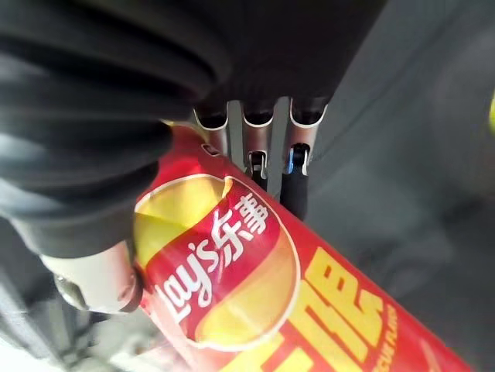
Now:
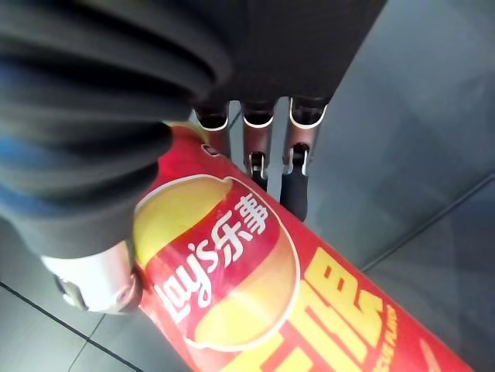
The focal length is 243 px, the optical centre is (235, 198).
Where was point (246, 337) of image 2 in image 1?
moved
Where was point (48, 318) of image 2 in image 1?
hidden
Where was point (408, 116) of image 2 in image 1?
[489, 153]
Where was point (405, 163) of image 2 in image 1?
[478, 183]
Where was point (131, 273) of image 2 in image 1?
on the gripper
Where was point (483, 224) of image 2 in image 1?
out of view
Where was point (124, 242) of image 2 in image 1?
on the gripper
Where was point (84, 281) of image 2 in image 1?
on the gripper
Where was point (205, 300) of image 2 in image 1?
moved
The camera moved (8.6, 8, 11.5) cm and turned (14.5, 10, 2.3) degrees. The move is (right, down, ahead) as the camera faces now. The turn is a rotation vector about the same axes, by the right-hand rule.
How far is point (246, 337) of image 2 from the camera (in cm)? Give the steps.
Match in image 1: it moved, so can't triangulate
Estimated depth ≈ 7.9 cm
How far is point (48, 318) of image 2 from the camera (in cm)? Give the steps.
Match in image 1: hidden, so can't triangulate
Estimated depth ≈ 43.3 cm
